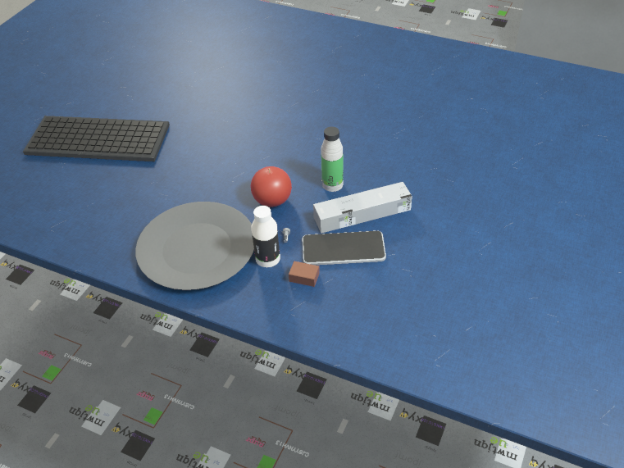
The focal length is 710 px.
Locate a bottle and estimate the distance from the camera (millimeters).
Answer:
(265,238), 1278 millimeters

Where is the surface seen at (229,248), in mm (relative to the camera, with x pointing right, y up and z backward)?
(-160, -28, -1368)

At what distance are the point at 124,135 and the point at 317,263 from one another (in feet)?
1.908

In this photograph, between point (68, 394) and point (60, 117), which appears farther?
point (68, 394)

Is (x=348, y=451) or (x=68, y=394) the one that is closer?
(x=348, y=451)

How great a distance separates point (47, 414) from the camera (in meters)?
2.207

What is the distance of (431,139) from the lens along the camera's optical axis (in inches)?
62.14

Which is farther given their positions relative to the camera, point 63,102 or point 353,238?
point 63,102

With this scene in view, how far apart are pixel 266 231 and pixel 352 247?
0.589ft

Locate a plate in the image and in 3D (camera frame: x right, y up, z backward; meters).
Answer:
[195,245], at (-0.226, -0.022, -1.377)

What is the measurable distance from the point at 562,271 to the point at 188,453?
1.286 metres

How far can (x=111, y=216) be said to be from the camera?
1446mm

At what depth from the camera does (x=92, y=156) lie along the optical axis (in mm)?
1568

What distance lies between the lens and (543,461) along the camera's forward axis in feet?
6.705

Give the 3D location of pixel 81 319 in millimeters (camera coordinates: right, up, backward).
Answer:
(-798, -295, -2457)

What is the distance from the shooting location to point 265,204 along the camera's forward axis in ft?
4.654

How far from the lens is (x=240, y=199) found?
4.813ft

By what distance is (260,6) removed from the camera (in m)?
2.009

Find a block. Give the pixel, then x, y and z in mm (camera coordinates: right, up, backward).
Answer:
[303,274], at (-15, -73, -1293)

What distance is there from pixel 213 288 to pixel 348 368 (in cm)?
30.0
